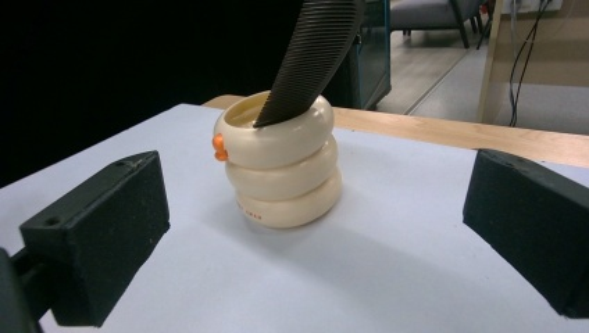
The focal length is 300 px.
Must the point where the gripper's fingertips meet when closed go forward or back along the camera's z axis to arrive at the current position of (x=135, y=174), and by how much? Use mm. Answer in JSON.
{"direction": "back", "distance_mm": 37}

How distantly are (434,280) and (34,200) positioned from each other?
0.476 m

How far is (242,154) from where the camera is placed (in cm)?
22.7

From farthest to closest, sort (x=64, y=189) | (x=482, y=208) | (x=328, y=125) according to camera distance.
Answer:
(x=64, y=189) > (x=328, y=125) > (x=482, y=208)

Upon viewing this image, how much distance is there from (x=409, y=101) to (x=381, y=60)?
0.374m

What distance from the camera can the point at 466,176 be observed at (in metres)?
0.285

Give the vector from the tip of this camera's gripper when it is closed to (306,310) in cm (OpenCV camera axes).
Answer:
(-0.1, 9.1, 9.0)

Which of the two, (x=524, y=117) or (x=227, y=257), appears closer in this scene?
(x=227, y=257)

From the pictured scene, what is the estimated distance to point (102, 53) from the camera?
1072 mm

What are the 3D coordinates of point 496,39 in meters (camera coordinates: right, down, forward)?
(0.806, -0.505, 1.191)

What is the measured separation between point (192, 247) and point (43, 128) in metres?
1.081

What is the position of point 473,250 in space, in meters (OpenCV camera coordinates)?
(0.130, 0.061, 0.217)

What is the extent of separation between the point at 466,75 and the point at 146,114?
2262 millimetres

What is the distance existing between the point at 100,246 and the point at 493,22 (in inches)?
59.16

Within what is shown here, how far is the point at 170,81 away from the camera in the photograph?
1284 mm

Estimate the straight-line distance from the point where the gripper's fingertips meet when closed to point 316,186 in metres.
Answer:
0.141

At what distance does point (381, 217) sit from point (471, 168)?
4.39 inches

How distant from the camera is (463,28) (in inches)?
112.73

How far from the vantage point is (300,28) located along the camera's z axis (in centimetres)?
17.1

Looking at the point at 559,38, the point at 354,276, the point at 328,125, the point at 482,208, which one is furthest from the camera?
the point at 559,38

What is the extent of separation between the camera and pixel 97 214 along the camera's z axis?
0.062 metres

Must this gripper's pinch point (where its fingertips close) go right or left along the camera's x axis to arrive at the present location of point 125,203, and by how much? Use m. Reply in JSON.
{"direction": "left", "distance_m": 0.049}

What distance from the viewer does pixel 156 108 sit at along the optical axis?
1.274 m

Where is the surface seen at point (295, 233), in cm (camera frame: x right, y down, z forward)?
(0.1, 5.9, 26.4)

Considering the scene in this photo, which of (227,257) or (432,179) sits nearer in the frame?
(227,257)

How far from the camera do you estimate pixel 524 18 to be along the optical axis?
110.0 centimetres

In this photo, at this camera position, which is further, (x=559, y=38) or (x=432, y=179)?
(x=559, y=38)
